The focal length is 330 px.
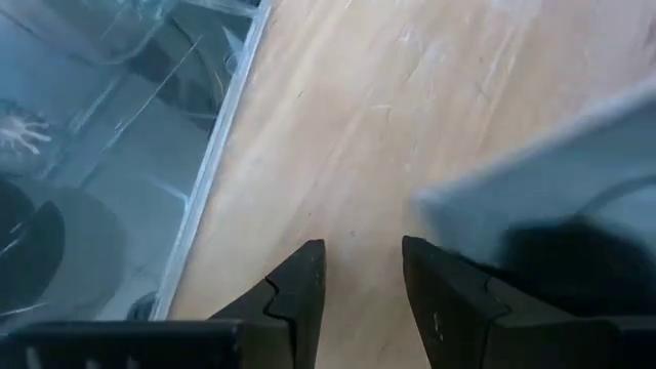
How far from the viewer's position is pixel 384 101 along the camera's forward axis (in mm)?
116

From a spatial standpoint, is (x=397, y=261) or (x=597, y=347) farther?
(x=397, y=261)

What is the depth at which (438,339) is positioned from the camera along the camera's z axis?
80mm

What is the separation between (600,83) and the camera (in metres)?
0.124

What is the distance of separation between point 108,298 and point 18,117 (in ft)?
0.216

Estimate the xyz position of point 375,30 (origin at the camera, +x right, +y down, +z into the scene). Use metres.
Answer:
(0.017, -0.058, 0.122)

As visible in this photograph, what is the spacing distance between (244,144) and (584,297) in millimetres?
123

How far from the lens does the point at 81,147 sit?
0.346 ft

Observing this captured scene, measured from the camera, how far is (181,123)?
4.30 inches

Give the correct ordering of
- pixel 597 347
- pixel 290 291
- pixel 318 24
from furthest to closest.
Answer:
pixel 318 24 > pixel 290 291 > pixel 597 347

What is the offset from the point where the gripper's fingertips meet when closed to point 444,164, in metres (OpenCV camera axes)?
(0.029, -0.027, 0.004)

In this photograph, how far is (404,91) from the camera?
0.118 metres

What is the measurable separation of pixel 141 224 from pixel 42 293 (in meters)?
0.033

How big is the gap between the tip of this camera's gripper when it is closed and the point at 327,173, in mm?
26

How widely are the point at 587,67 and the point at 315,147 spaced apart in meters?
0.109

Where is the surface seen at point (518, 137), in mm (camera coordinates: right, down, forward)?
(67, -18, 117)

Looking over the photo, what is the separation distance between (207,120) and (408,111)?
0.069 meters

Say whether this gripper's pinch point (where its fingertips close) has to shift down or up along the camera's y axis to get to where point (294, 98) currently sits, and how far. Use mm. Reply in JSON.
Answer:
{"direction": "up", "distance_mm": 50}

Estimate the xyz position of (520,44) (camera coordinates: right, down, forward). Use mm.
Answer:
(72, -54, 125)

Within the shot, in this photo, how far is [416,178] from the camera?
11.2cm

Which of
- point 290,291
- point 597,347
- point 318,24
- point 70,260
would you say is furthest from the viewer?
point 318,24

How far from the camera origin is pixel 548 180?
115mm

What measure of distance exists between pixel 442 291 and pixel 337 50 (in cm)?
8.8

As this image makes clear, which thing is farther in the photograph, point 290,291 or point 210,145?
point 210,145

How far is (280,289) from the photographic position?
6.9 cm

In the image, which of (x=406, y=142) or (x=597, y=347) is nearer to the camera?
(x=597, y=347)

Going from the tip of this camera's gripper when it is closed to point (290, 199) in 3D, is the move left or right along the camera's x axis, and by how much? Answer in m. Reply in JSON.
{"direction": "left", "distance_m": 0.023}
